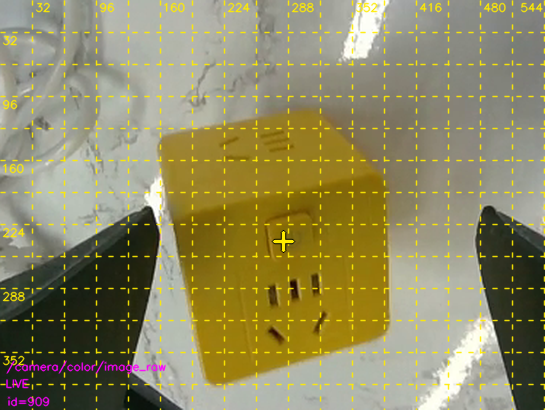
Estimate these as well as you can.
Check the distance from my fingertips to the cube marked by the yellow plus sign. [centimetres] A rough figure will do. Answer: 1
